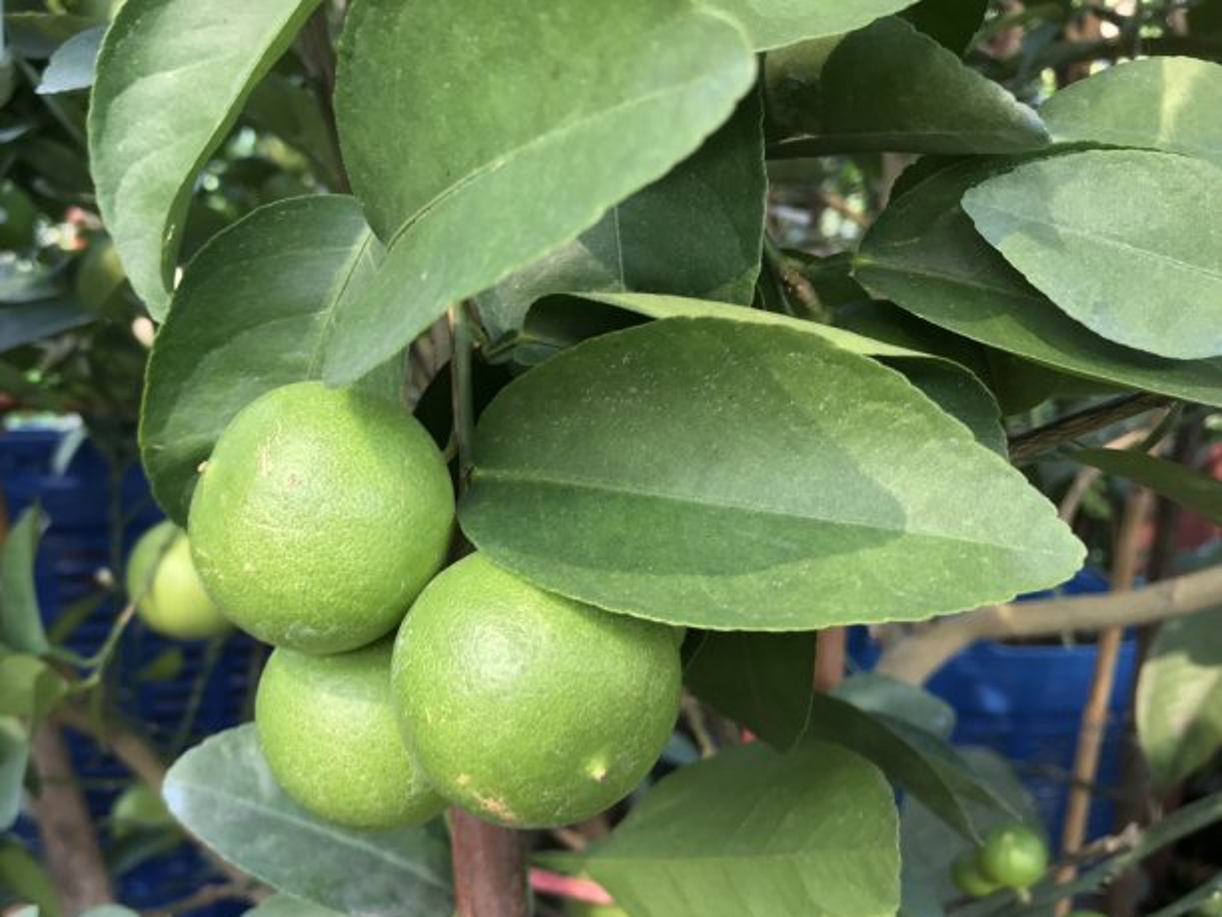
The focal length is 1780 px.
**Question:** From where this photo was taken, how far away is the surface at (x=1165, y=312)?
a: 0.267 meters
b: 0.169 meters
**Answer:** a

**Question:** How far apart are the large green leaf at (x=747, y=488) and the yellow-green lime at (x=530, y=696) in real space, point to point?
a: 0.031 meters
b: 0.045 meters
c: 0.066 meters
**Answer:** b

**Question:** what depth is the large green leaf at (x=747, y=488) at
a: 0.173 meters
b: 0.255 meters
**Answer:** b

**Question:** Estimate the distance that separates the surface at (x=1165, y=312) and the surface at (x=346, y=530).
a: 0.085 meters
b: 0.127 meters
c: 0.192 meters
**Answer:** b

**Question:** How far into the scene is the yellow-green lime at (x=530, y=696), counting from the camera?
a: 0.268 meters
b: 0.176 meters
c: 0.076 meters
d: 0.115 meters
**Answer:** a

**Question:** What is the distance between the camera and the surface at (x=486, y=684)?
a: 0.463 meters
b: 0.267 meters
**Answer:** b

